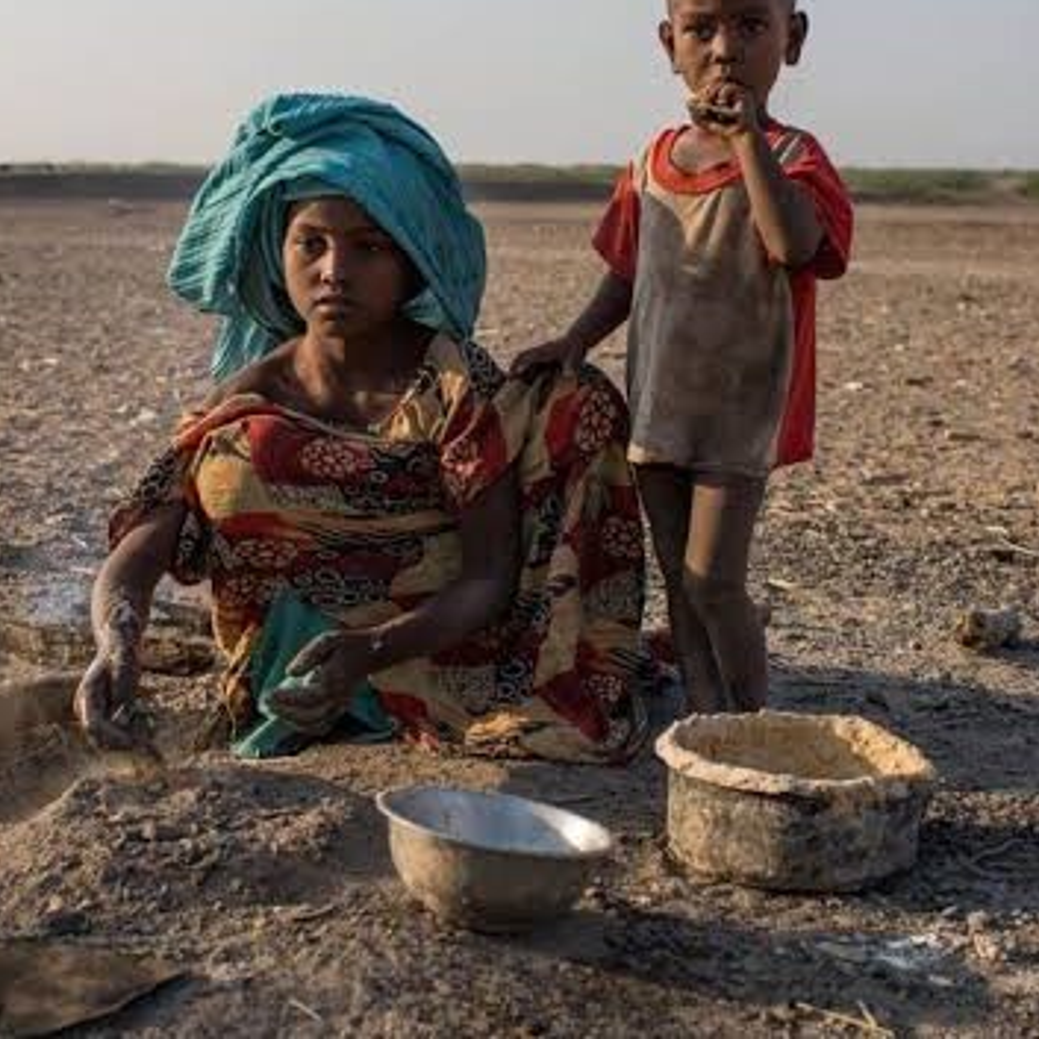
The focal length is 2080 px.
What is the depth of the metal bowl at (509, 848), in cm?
294.3
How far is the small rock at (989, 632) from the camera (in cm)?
485.5
